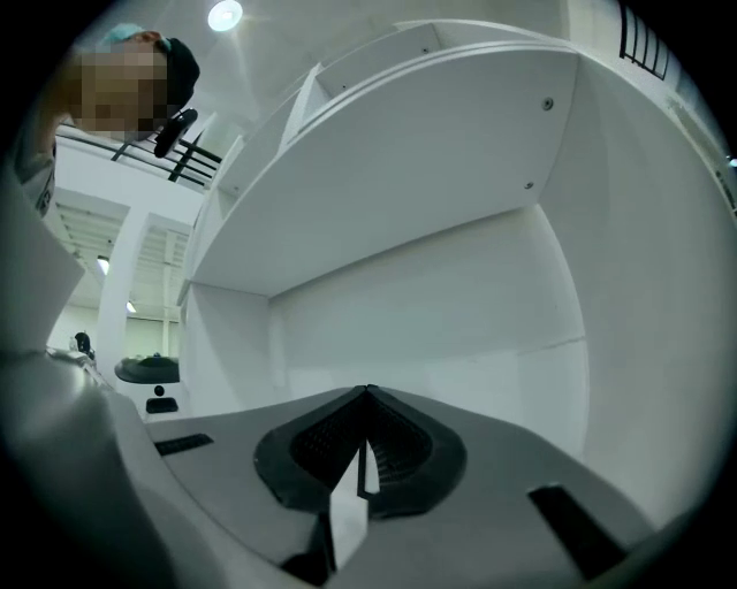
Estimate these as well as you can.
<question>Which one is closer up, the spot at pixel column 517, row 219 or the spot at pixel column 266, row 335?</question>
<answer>The spot at pixel column 517, row 219</answer>
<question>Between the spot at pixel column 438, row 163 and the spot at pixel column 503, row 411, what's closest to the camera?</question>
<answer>The spot at pixel column 438, row 163</answer>
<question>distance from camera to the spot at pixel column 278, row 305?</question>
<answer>53.9 centimeters</answer>
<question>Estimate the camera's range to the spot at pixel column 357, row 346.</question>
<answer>36.6 centimeters</answer>
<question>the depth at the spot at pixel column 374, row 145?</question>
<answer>13.9 centimeters</answer>
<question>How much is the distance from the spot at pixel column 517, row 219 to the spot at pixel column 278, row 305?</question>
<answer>65.8 centimeters</answer>
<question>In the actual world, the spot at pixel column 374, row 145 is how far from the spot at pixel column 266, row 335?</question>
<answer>48.8 centimeters</answer>
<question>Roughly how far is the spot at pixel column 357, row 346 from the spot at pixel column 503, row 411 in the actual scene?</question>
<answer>29.6 centimeters</answer>
